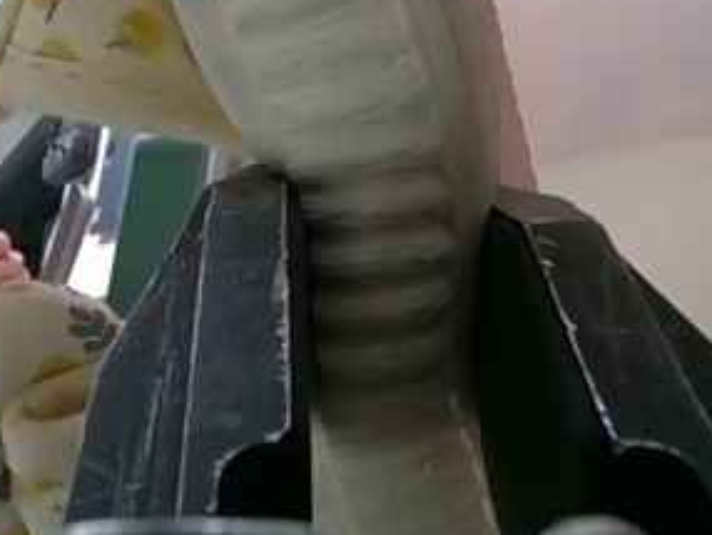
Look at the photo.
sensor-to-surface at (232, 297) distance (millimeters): 71
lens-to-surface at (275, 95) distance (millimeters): 84
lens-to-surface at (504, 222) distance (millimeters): 84
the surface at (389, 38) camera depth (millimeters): 81
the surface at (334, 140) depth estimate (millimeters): 84
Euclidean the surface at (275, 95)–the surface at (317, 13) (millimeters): 8
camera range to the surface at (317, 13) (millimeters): 82
